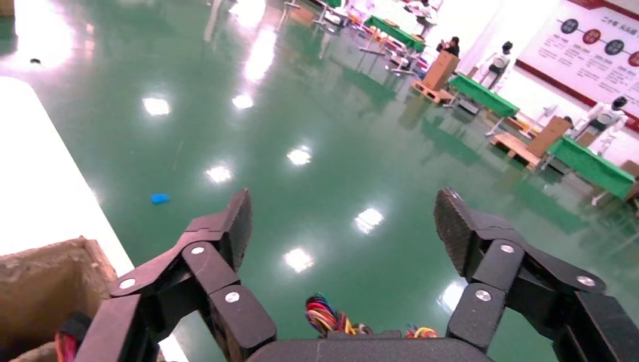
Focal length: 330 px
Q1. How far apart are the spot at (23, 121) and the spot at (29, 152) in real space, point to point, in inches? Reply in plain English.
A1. About 4.2 inches, straight-line.

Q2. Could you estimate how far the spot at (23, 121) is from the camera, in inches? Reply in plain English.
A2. Its depth is about 27.8 inches.

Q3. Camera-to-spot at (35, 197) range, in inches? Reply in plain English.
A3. Somewhere near 23.2 inches.

